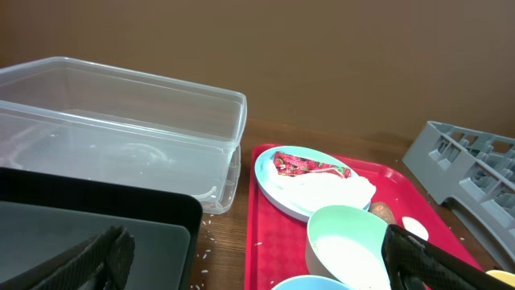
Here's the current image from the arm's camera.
* **the plate at column 281, row 193 L-R distance from jaws:** right 3.4 centimeters
* **camera depth of the plate at column 281, row 193:** 38.2 centimeters
